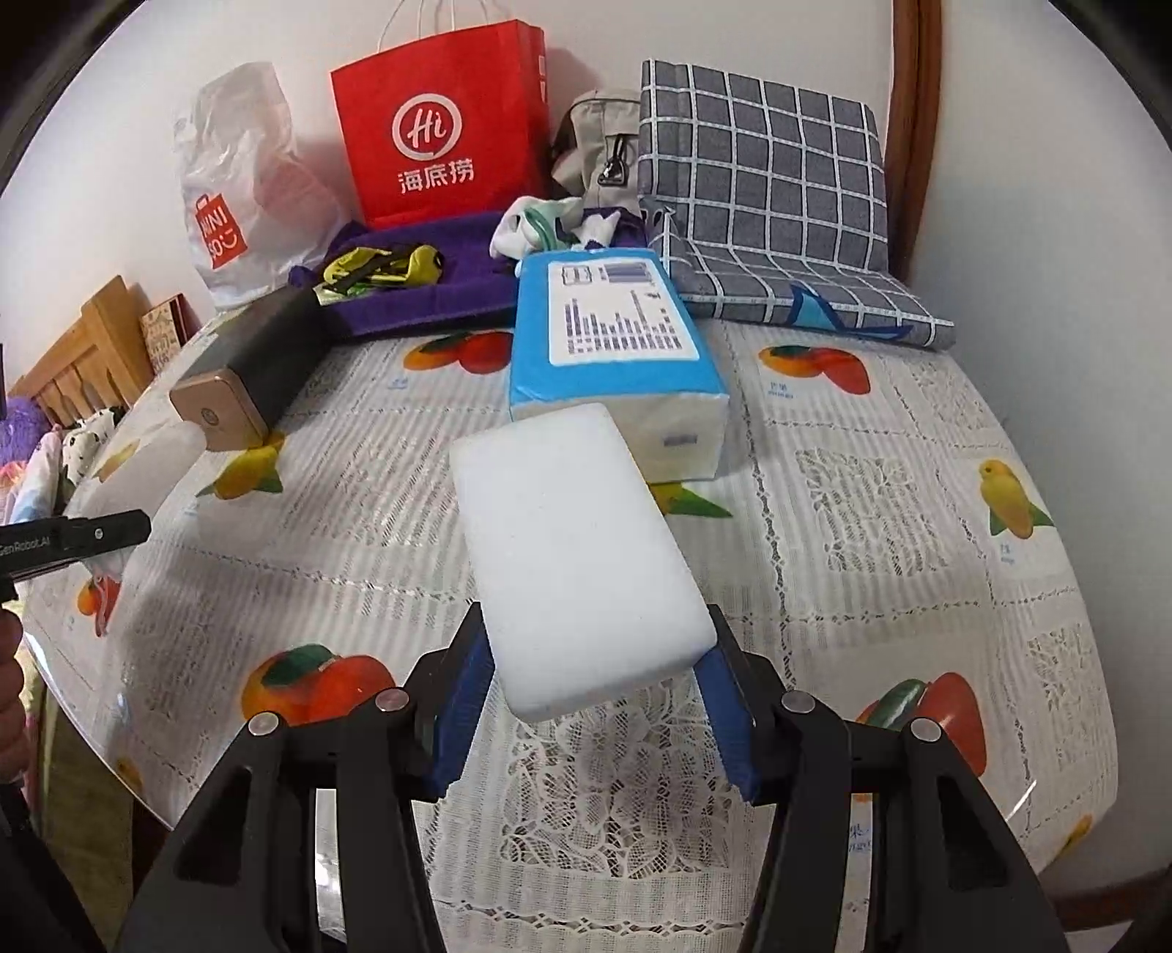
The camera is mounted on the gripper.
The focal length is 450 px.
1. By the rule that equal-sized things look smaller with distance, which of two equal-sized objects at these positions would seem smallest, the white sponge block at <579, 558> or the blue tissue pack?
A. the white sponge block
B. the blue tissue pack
B
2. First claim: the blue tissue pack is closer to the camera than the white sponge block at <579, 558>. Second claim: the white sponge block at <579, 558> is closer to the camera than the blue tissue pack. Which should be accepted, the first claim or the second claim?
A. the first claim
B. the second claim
B
